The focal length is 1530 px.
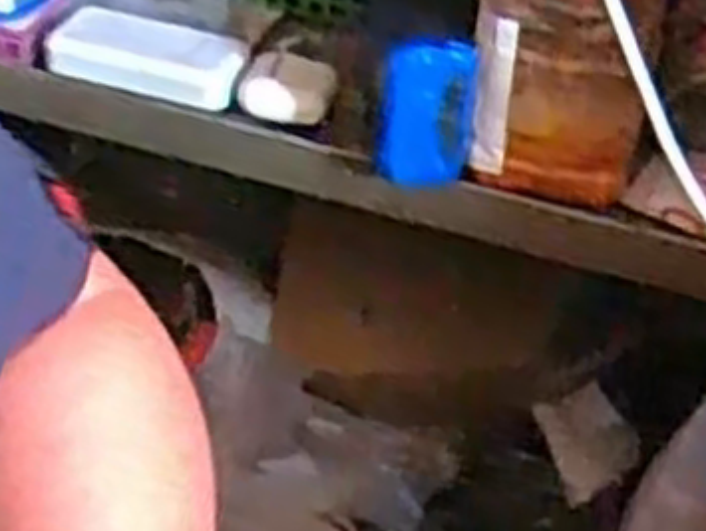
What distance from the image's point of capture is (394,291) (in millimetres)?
936

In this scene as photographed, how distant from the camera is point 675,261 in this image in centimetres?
68.1

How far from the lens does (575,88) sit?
0.657m

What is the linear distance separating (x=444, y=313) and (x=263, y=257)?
0.120 meters

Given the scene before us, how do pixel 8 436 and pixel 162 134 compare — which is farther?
pixel 162 134

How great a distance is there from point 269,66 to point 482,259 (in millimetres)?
228

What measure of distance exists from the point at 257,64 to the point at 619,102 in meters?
0.188

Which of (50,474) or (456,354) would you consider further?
(456,354)

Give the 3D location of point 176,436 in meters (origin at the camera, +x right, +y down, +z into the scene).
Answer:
(-0.047, 0.046, 0.415)

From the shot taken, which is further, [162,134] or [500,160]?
[162,134]

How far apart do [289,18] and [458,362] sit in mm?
245

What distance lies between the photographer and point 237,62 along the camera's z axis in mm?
750

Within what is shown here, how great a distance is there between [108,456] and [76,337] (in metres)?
0.041

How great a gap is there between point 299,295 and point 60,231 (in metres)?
0.530

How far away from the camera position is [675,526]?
35.19 inches

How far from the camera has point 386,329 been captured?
0.939m

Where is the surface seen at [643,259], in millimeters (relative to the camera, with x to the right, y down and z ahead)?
(132, -3, 685)

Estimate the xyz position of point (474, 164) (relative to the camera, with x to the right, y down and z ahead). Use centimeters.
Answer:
(5.5, -4.6, 69.1)

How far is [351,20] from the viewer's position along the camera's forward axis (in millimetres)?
794

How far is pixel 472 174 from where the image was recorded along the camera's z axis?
2.279 feet

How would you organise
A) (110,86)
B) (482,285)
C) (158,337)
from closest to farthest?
1. (158,337)
2. (110,86)
3. (482,285)

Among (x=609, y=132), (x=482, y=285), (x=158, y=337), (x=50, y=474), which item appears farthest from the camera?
(x=482, y=285)

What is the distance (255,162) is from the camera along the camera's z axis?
741 mm
